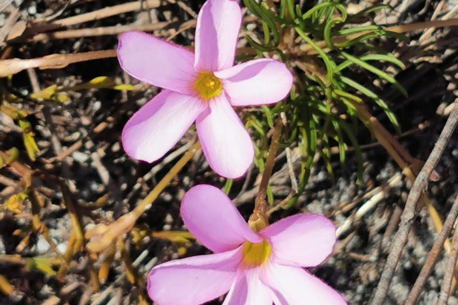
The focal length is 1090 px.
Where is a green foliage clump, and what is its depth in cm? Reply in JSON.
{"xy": [322, 71], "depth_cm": 21.6}
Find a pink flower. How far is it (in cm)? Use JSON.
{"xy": [251, 277], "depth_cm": 19.2}
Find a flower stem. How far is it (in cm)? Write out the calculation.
Pixel: (264, 181)
Edges: (255, 229), (279, 117)
Size in the image = √((279 − 255)² + (229 − 117)²) = 115 px
Physical size ≈ 2.0 cm
Depth = focal length × physical size / size in the image = 1090 × 2.0 / 115 = 19.0 cm
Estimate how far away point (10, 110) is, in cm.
22.7
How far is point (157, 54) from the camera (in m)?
0.187
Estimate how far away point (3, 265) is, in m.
0.249
